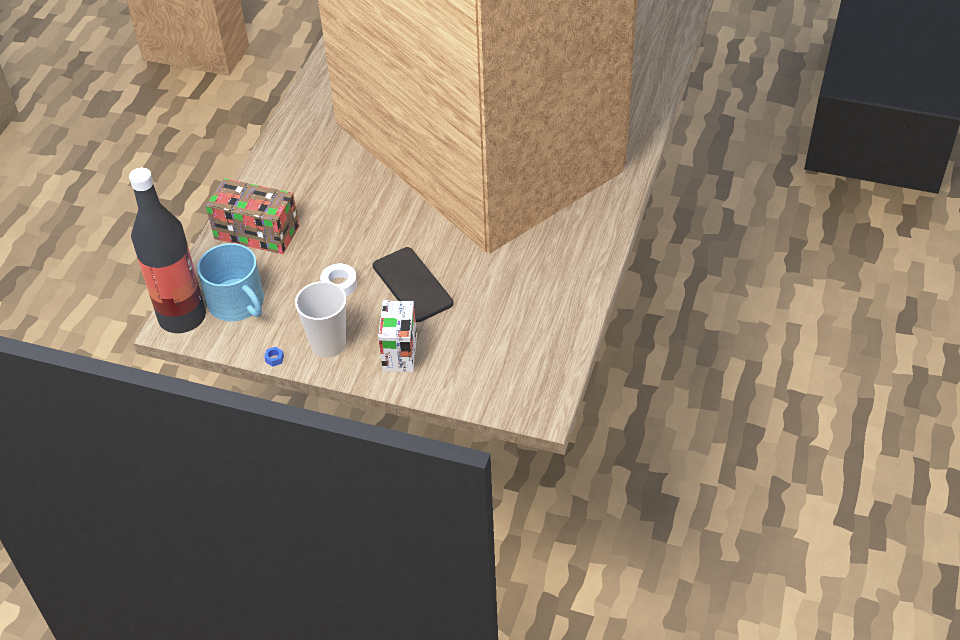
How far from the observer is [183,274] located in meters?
2.046

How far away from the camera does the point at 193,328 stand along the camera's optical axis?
6.991 ft

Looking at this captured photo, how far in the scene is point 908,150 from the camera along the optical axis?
313.6 centimetres

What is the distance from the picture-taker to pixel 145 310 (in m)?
3.044

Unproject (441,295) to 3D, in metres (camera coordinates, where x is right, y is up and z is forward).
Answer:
(-0.061, 0.039, 2.152)

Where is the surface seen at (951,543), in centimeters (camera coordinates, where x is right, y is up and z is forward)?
(89.5, -42.4, 259.5)

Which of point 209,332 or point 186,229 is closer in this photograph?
point 209,332

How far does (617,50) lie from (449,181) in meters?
0.335

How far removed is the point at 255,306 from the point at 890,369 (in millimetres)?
1444

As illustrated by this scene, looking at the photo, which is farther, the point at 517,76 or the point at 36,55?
the point at 36,55

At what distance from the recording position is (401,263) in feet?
7.216

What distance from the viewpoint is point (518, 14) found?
191.2 cm

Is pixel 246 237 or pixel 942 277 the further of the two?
pixel 942 277

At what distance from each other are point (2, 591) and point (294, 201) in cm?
99.7

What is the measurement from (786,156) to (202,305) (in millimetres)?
1703

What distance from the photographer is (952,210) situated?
317.1cm

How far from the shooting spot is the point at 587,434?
278.7 centimetres
